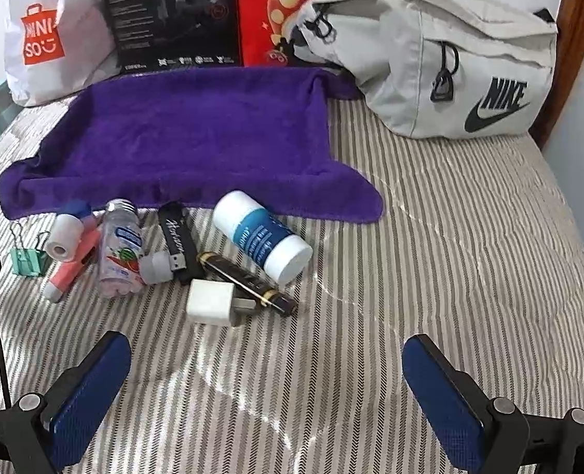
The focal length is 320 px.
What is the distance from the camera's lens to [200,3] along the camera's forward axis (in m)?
0.348

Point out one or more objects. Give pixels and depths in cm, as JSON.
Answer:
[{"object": "pink tube", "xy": [66, 277], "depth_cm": 22.0}, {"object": "white charger plug", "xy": [212, 303], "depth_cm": 20.0}, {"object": "blue cap", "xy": [76, 208], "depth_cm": 23.4}, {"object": "green binder clip", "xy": [28, 260], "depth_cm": 22.3}, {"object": "dark pen", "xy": [248, 284], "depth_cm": 21.7}, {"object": "black USB stick", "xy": [178, 246], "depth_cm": 24.1}]

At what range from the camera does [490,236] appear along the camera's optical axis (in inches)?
10.68

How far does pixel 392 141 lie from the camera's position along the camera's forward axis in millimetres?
344

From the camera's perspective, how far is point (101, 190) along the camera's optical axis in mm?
252

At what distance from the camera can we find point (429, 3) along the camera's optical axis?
0.760 feet

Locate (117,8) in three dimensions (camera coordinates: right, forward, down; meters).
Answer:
(-0.256, 0.339, -0.354)

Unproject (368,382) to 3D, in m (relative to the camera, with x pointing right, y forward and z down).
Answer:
(0.053, 0.197, 0.098)

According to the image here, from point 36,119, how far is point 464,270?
25.24 inches

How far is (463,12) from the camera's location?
0.247 metres

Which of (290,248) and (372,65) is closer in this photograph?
(290,248)

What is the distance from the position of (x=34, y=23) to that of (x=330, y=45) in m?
0.438

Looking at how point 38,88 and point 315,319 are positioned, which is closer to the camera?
point 315,319

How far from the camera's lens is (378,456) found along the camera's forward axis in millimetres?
167

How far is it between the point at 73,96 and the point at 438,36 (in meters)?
0.552

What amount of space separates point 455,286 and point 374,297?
0.075 m

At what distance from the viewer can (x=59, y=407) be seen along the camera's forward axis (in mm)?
56
